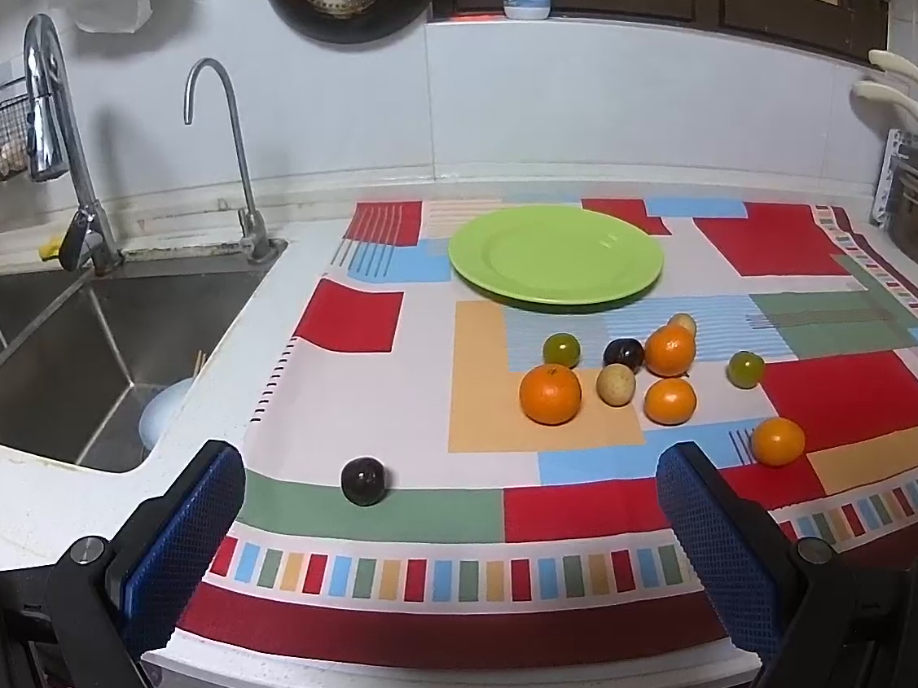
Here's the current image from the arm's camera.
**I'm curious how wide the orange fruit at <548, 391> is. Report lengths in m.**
0.040 m

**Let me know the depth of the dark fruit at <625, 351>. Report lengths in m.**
0.342 m

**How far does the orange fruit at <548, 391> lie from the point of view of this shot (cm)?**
30.7 cm

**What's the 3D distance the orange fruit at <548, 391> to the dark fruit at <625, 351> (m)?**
0.076 m

